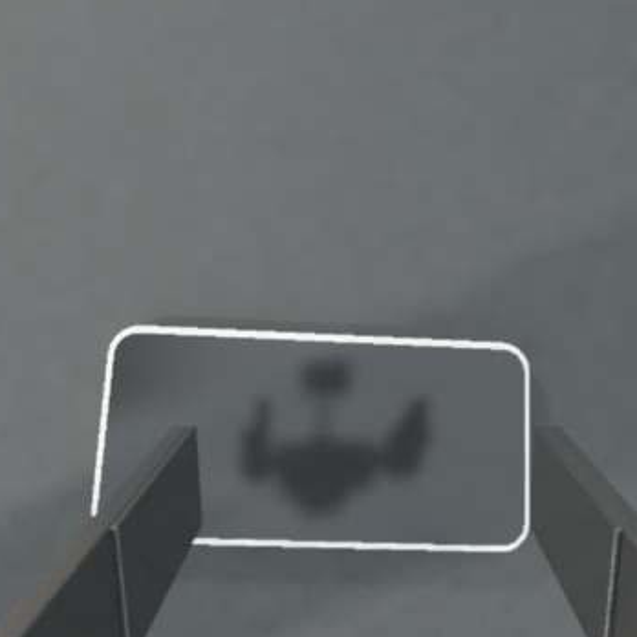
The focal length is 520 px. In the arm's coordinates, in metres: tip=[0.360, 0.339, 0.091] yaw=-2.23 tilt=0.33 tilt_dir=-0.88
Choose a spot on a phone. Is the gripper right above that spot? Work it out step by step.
Phone: pixel (330, 436)
Going straight down, the gripper lands at: (351, 438)
Gap right in the image ≈ -0.007 m
Gap up in the image ≈ 0.001 m
Image right, in the arm's axes = (cos(yaw), sin(yaw)) = (cos(-2.23), sin(-2.23)) = (-0.612, -0.790)
Image up, in the arm's axes = (-sin(yaw), cos(yaw)) = (0.790, -0.612)
Move = gap right × image right + gap up × image up = -0.007 × (-0.612, -0.790) + 0.001 × (0.790, -0.612) = (0.005, 0.005) m
Target = tip + move = (0.360, 0.339) + (0.005, 0.005) = (0.365, 0.344) m
Distance to move = √(0.005² + 0.005²) = 0.007 m
Lined up (within 0.02 m)? 0.007 < 0.02, so yes
